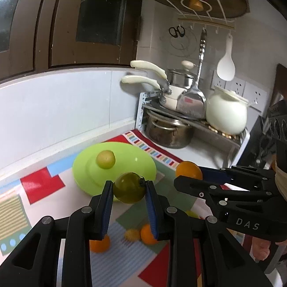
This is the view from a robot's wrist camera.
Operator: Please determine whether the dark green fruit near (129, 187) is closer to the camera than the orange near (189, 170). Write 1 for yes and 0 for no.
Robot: 1
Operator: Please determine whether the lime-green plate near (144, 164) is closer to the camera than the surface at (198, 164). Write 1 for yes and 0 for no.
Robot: 1
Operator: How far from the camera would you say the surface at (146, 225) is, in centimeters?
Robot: It's roughly 20.8cm from the lens.
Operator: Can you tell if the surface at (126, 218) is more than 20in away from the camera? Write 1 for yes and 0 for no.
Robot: 0
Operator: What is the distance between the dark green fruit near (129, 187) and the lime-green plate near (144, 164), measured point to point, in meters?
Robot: About 0.274m.
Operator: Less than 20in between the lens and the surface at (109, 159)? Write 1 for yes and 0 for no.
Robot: 1
